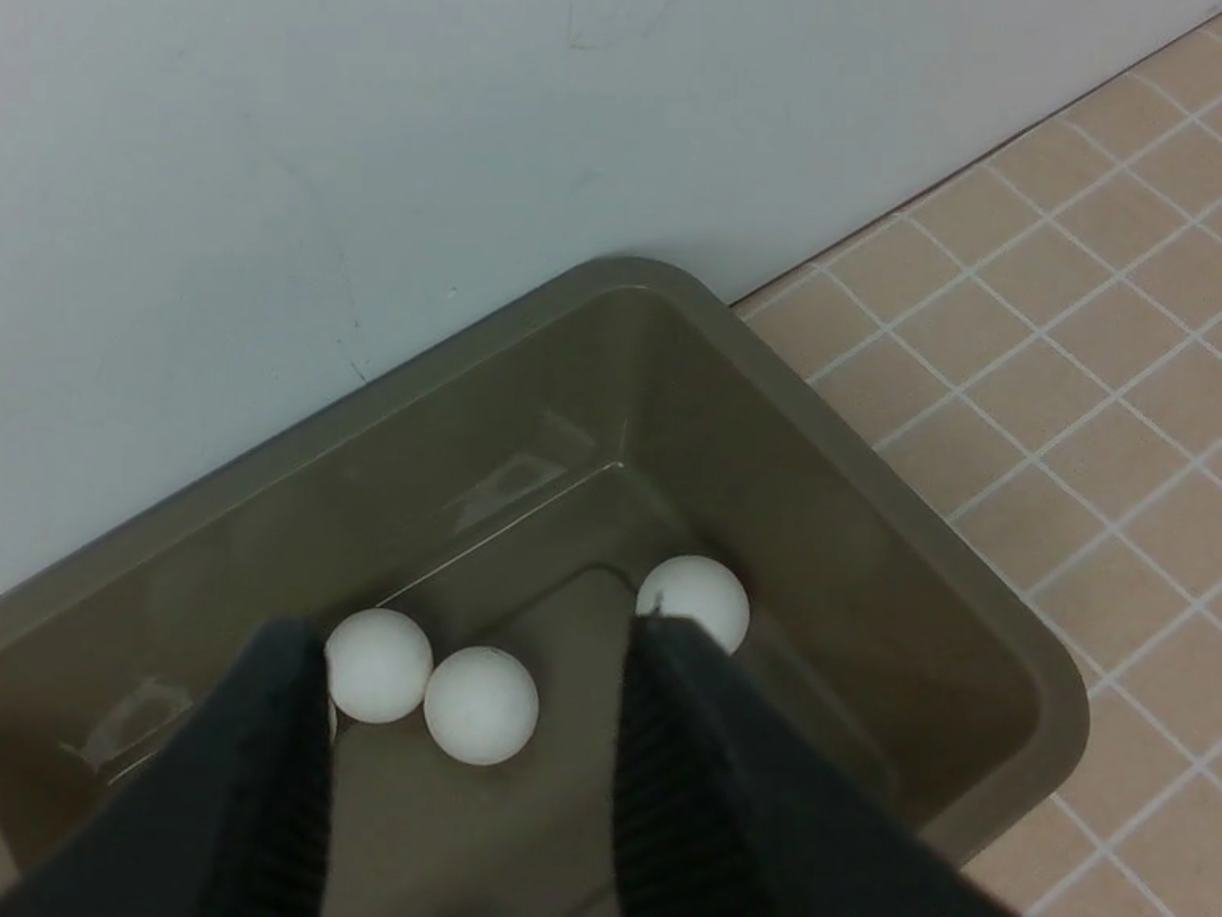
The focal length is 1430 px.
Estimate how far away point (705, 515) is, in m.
0.560
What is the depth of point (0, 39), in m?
0.319
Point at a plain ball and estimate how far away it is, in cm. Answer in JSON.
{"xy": [377, 648], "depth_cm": 50.4}
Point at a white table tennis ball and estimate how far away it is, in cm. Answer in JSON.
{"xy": [696, 593], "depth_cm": 51.3}
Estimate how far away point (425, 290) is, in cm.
48.8
